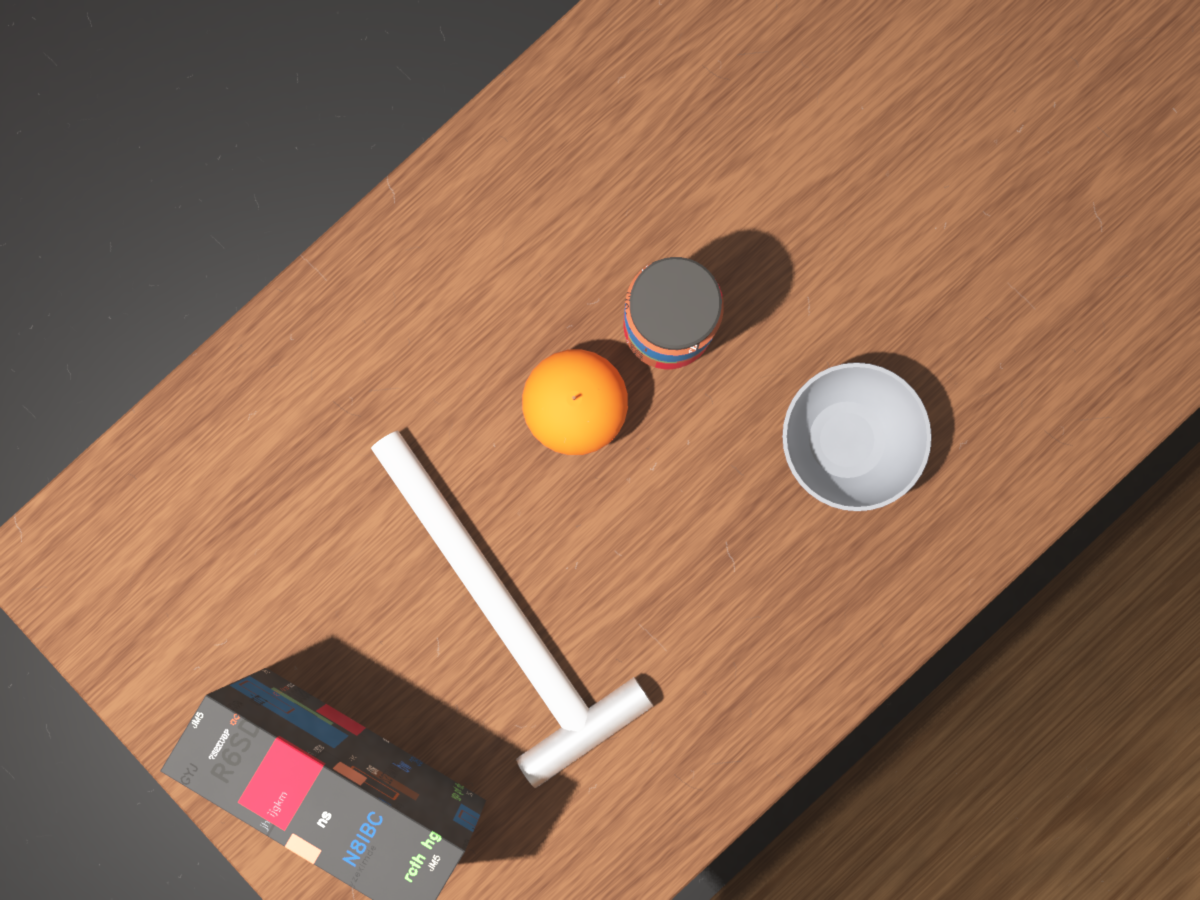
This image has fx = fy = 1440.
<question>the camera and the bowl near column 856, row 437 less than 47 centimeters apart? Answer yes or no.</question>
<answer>No.</answer>
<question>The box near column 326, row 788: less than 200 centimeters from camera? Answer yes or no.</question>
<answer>Yes.</answer>
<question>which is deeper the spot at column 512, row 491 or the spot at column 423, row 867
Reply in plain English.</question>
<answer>The spot at column 512, row 491, I'd say.</answer>
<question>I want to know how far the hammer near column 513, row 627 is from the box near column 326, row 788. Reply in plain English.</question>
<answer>Approximately 20.8 centimeters.</answer>
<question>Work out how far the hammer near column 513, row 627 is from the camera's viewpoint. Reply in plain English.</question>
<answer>That's 110.4 centimeters.</answer>
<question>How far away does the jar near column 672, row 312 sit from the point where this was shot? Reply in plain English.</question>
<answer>101.2 centimeters.</answer>
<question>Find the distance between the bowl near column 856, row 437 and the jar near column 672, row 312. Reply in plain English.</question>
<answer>It comes to 21.0 centimeters.</answer>
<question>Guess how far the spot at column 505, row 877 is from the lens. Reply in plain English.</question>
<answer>Depth: 112.1 centimeters.</answer>
